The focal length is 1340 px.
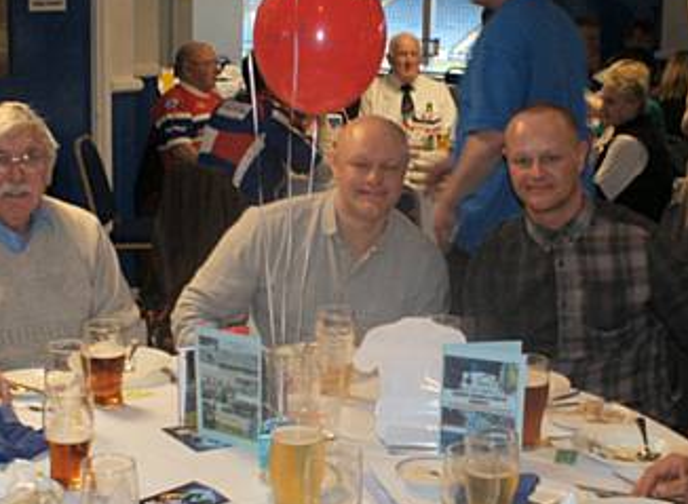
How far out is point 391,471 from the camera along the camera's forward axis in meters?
2.41

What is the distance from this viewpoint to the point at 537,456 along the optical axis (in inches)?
98.2

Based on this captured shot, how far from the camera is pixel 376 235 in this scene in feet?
11.0

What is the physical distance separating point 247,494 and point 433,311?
1182 mm

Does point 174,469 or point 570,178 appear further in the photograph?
point 570,178

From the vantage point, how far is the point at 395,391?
2509 millimetres

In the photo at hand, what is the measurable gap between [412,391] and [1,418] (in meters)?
0.76

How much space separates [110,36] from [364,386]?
5007mm

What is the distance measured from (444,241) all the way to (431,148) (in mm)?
2836

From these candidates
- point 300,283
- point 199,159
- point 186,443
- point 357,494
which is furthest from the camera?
point 199,159

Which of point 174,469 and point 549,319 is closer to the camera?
point 174,469

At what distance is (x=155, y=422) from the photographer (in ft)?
8.60

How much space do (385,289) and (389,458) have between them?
905mm

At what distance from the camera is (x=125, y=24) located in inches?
295

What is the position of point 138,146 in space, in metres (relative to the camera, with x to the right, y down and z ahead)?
(-1.21, -0.62, 7.95)

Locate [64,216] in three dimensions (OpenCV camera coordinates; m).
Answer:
(-0.71, -0.09, 3.42)

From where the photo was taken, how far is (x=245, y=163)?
6.04 metres

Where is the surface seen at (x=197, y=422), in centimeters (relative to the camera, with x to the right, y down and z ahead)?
(-28, 32, 255)

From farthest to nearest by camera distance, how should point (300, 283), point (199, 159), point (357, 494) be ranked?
point (199, 159), point (300, 283), point (357, 494)

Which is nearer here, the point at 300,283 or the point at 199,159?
the point at 300,283

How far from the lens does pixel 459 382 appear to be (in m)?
2.32

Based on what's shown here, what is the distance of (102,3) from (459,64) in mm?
7797

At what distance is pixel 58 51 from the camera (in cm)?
722
